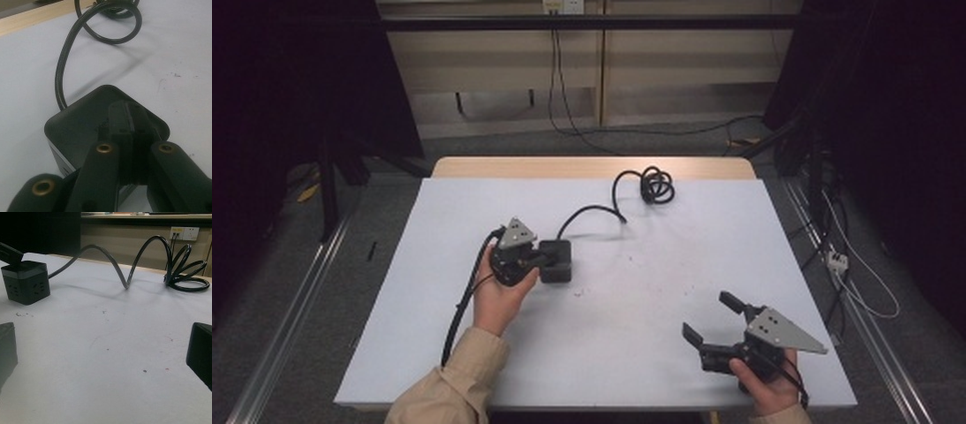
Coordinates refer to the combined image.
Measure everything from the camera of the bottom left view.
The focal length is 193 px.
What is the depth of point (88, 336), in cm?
23.3
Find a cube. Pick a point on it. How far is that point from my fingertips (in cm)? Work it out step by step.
Where the fingertips would meet: at (98, 328), depth: about 11.2 cm
Cube: at (27, 282), depth: about 29.7 cm
Forward = object depth - fingertip depth = 29.7 - 11.2 = 18.5 cm
Right of the fingertips: about -9.7 cm
Down from the fingertips: about -6.2 cm
Distance = sqrt(forward^2 + right^2 + down^2) = sqrt(18.5^2 + (-9.7)^2 + (-6.2)^2) = 21.8 cm
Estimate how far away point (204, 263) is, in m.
0.333
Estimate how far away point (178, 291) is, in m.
0.338
